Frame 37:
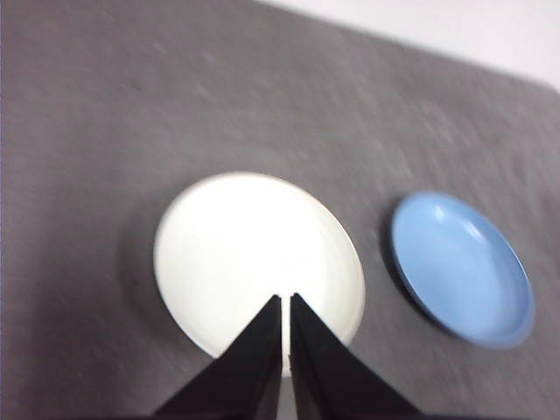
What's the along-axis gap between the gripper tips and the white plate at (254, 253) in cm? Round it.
25cm
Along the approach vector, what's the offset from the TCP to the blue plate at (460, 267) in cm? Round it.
34cm
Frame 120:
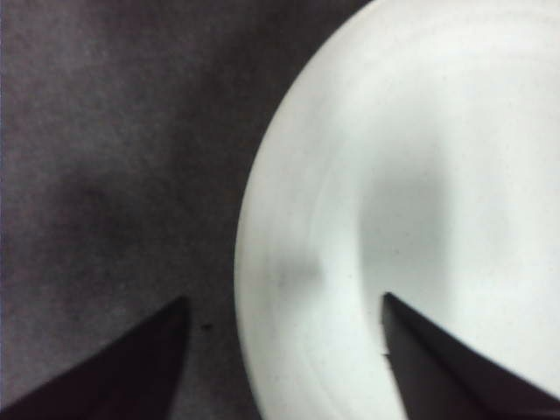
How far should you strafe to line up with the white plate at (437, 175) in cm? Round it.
Right 5cm
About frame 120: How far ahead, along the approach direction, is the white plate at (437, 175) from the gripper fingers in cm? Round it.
4cm
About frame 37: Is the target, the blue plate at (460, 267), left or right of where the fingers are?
Right
